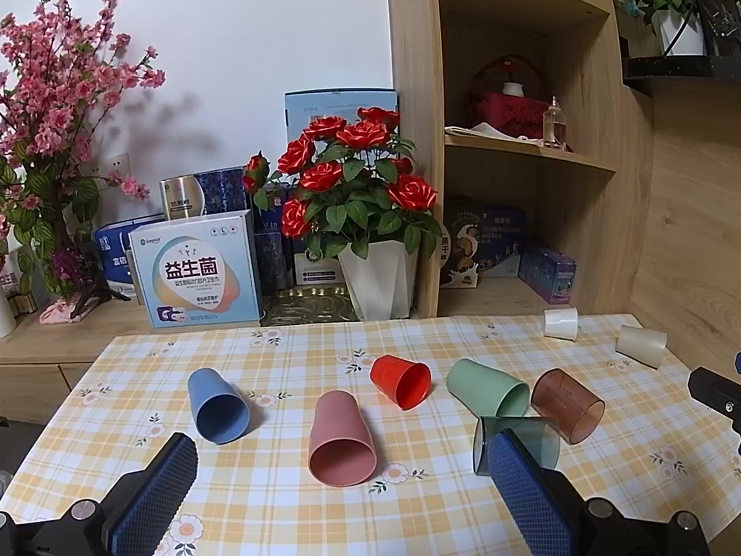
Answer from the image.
Q1. Sweeping a sheet leftward across the whole view, which ends up covered last: the blue cup at 220,412 or the pink cup at 341,459?
A1. The blue cup

Q2. To move the blue cup at 220,412 onto the spot of the pink cup at 341,459 by the shortest path, which way does it go in the image, left or right?
A2. Right

